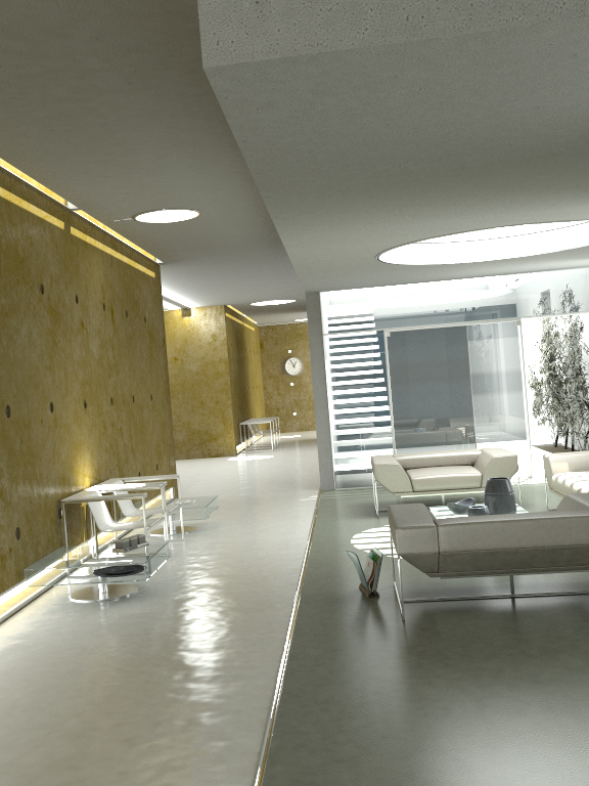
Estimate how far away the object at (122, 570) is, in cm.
675.3
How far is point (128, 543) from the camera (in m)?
7.057
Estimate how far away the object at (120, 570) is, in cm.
675.3
